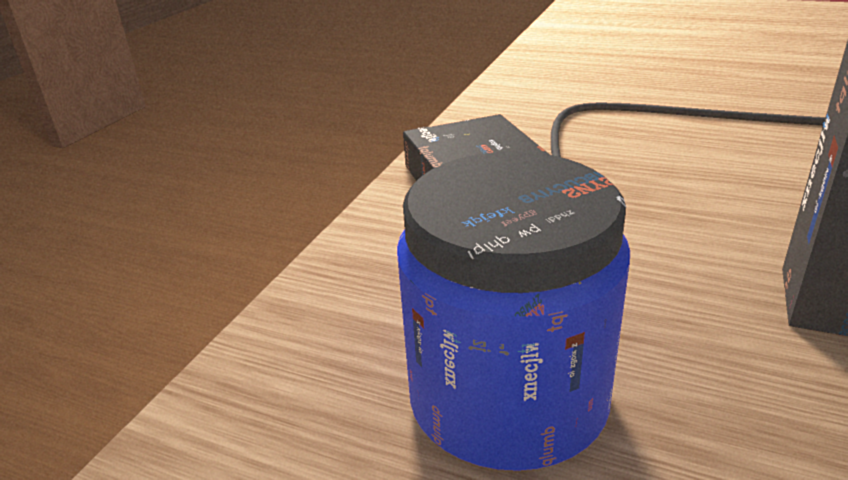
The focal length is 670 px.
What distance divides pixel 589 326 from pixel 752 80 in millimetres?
476

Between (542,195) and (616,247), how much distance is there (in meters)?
0.031

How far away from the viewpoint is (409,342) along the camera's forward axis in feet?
0.816

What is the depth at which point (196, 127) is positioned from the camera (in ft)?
9.065

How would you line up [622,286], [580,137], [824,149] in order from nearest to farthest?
1. [622,286]
2. [824,149]
3. [580,137]

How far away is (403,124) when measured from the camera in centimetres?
267.4

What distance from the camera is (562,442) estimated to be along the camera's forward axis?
243 mm

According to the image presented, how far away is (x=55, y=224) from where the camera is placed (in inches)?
83.64

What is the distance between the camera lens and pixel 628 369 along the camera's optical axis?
0.296 m

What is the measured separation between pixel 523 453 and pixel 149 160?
2.532m

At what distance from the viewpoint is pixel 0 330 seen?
5.494 feet

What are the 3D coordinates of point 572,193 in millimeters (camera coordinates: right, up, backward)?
(52, 16, -232)

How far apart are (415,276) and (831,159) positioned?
0.623ft

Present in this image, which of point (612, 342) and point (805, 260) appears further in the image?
point (805, 260)

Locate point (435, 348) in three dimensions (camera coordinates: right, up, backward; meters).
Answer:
(0.004, -0.038, -0.231)

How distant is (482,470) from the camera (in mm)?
255

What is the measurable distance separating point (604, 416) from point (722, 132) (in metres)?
0.327

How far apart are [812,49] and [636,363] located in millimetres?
520

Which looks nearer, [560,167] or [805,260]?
[560,167]

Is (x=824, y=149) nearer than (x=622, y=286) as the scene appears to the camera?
No

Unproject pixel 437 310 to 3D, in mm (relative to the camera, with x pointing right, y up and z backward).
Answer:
(4, -23, -220)

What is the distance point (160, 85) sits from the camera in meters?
3.253

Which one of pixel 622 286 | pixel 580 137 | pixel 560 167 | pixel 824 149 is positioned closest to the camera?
pixel 622 286
